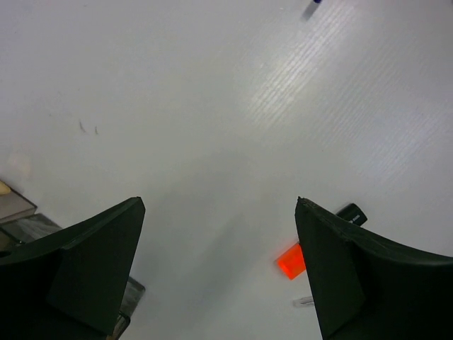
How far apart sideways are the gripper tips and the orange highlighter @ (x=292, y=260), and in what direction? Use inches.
2.9 inches to the right.
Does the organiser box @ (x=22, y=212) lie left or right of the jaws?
Left.
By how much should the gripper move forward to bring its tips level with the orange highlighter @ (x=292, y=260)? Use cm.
About 3.4 centimetres.
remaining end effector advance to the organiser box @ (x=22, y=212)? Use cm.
About 7.4 centimetres.
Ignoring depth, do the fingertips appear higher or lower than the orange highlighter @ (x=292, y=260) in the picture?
Higher.
